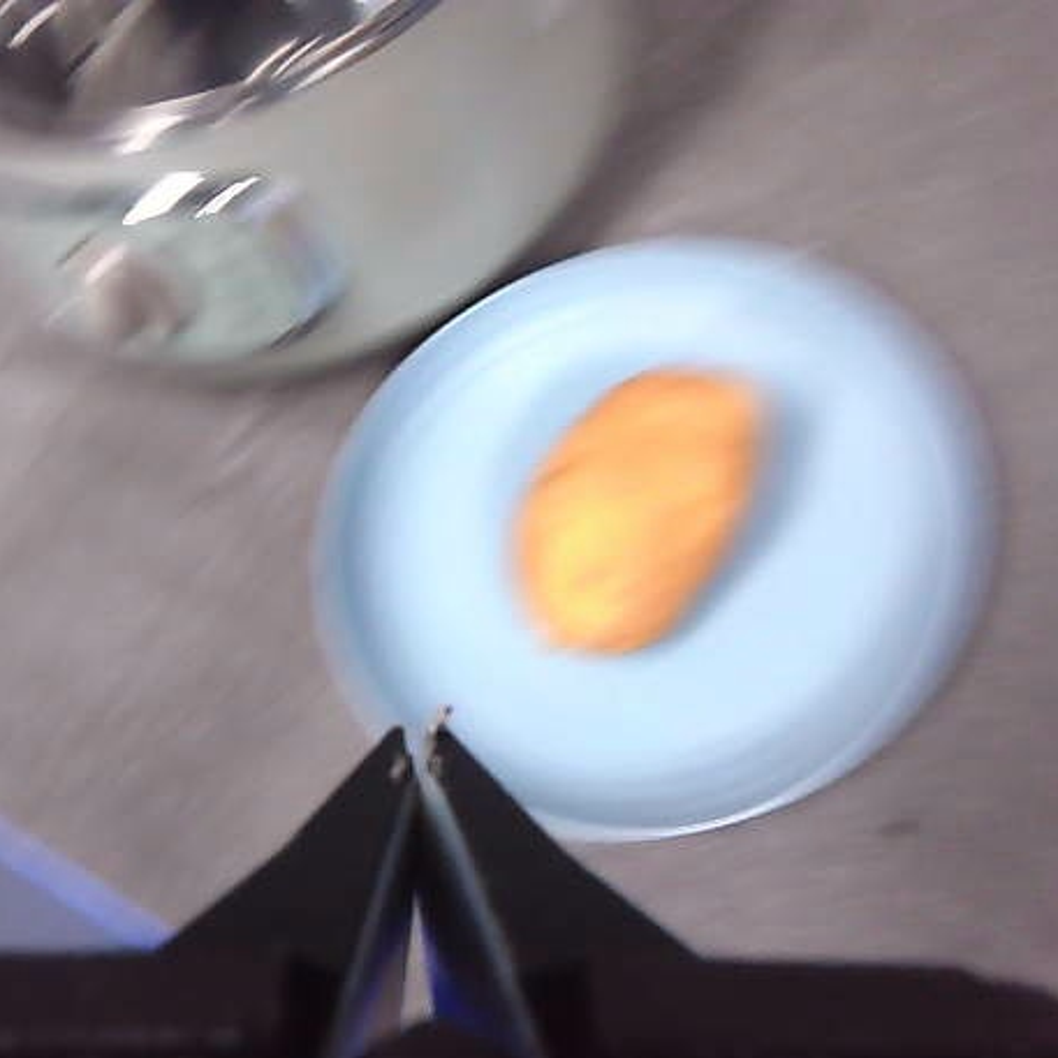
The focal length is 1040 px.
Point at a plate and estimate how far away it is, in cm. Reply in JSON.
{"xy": [818, 672], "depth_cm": 31.6}
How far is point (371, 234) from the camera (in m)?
0.33
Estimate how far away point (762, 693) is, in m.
0.32
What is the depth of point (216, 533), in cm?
39.7
